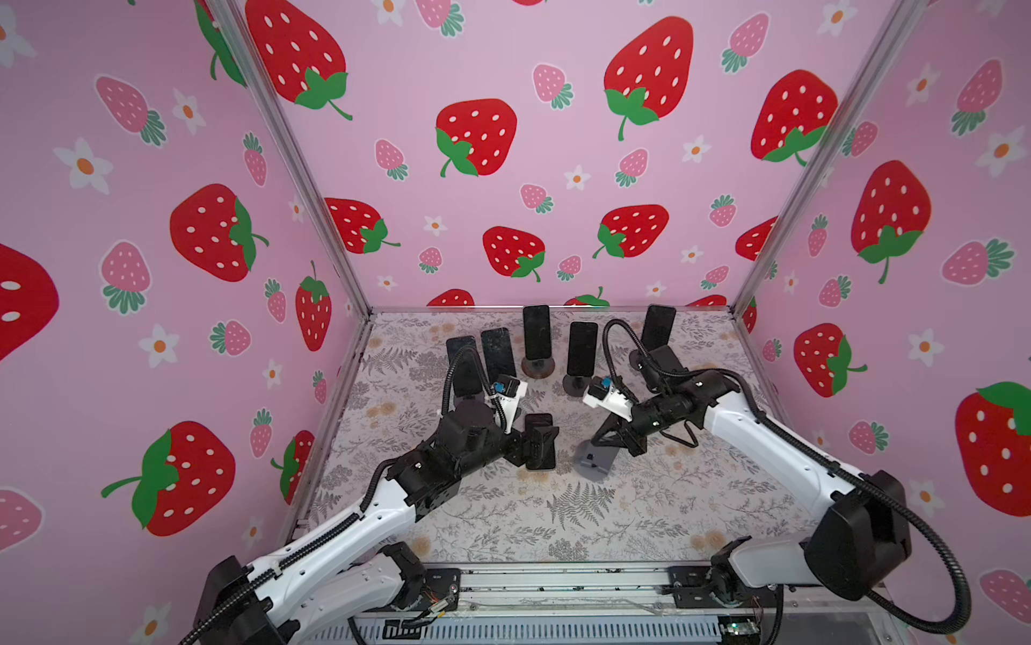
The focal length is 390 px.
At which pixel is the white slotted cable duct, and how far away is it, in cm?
(704, 631), 71.7 cm
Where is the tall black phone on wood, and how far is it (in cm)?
(537, 337), 100.8 cm
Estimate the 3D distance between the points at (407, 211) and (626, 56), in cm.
60.6
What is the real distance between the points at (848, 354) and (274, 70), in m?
1.307
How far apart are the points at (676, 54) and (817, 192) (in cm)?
48.1
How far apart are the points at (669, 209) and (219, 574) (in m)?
1.097
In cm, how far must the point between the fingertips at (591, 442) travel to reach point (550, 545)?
24.1
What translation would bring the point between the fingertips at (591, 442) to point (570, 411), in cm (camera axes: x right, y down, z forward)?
-1.7, -2.0, 24.1
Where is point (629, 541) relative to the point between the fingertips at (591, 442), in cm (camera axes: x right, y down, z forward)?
8.7, 22.0, 5.3
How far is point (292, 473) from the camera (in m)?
0.916
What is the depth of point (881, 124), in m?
0.771
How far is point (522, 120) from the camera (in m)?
0.859
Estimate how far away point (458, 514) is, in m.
0.846
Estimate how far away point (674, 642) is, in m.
0.708
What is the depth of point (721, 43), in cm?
75.1
